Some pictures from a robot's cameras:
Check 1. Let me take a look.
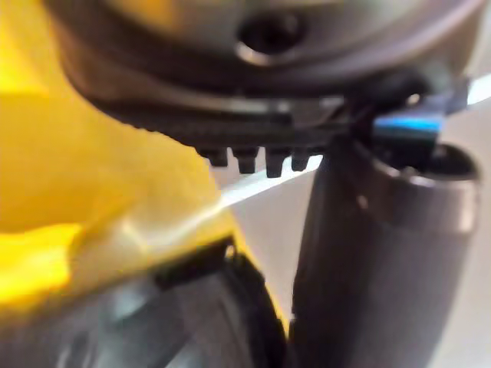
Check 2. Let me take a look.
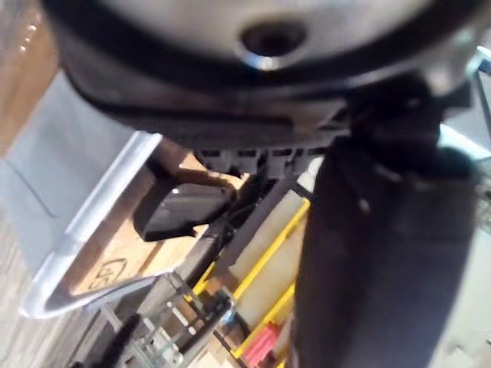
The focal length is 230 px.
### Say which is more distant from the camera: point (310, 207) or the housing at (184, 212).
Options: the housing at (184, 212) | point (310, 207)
the housing at (184, 212)

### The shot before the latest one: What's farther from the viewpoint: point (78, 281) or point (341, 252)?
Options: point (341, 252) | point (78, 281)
point (78, 281)

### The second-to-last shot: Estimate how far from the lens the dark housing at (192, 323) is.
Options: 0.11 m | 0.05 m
0.11 m

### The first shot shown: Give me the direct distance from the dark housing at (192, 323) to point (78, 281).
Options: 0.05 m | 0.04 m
0.05 m

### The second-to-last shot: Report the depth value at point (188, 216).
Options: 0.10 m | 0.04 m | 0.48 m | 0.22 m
0.22 m

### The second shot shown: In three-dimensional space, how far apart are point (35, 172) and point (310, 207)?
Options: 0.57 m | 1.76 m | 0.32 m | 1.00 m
0.57 m

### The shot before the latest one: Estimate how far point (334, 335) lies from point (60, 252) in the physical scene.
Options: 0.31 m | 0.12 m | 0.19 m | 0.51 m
0.12 m

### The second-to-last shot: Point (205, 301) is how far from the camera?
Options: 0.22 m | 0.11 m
0.11 m

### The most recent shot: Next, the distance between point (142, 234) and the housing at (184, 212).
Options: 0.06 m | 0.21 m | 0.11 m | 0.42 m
0.11 m

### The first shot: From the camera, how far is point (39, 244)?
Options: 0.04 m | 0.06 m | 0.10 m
0.10 m

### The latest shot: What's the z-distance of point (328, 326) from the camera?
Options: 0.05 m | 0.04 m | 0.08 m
0.05 m

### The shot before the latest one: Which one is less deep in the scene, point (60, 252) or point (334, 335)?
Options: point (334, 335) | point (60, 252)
point (334, 335)

